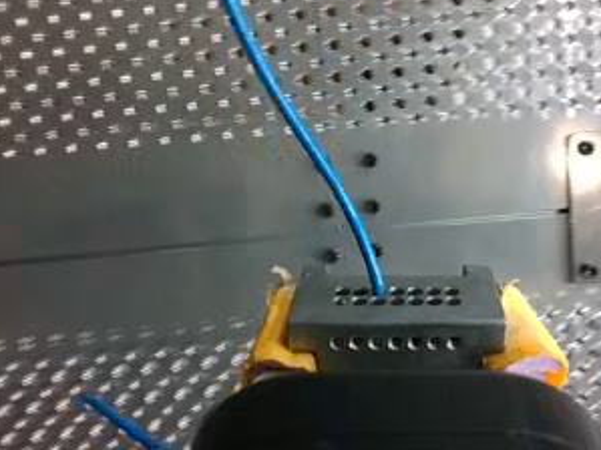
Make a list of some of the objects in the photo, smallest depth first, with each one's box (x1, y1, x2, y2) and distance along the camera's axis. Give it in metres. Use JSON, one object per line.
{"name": "black bolt", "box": [360, 153, 378, 169], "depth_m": 0.392}
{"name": "black bolt", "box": [322, 247, 346, 265], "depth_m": 0.401}

